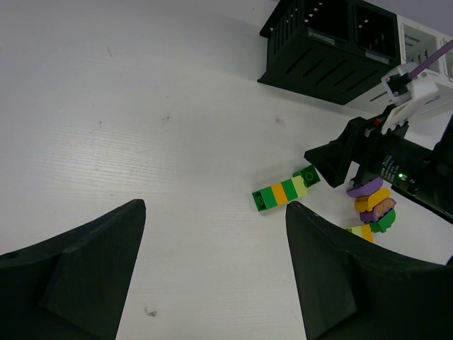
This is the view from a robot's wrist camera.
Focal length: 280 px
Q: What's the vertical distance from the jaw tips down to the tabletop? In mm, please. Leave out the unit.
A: 255
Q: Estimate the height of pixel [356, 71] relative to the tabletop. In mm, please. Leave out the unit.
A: 96
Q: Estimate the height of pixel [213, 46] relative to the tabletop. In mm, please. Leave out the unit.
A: 0
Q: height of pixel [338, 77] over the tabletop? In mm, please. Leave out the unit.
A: 74
